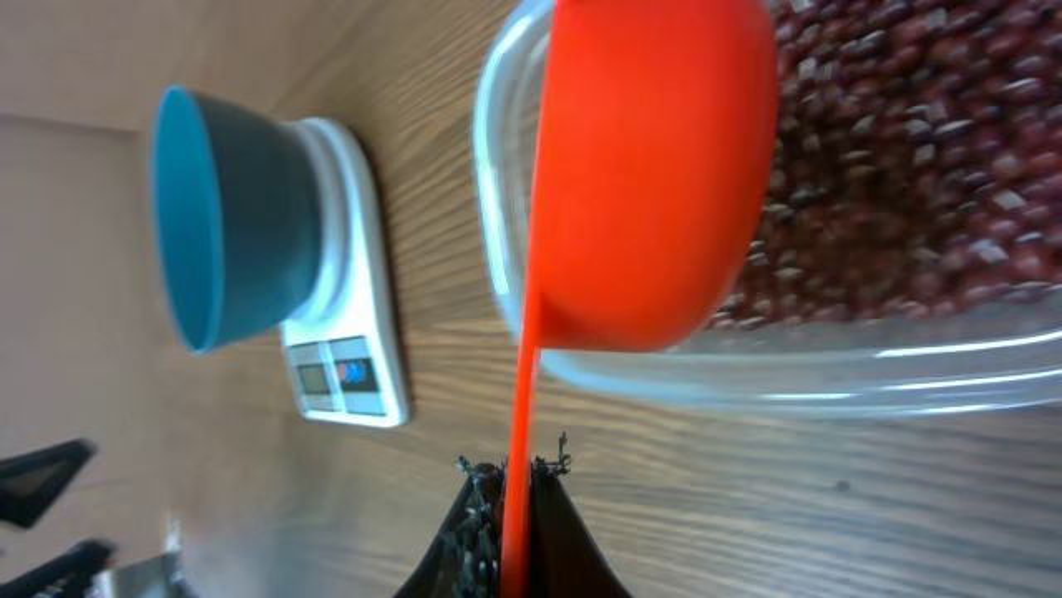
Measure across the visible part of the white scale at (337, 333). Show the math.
True span ≈ 21.1 cm
Opposite edges: (307, 120), (353, 424)
Apparent span = √((353 − 307)² + (424 − 120)²) = 307 px
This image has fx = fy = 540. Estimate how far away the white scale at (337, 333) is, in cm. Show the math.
Distance from the camera = focal length × true span ÷ apparent span = 540 × 21.1 ÷ 307 = 37.1 cm
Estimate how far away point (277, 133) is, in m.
0.33
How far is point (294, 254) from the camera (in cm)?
32.0
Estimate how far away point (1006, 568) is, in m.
0.14
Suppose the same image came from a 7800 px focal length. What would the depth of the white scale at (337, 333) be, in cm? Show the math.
Distance from the camera = focal length × true span ÷ apparent span = 7800 × 21.1 ÷ 307 = 536.1 cm
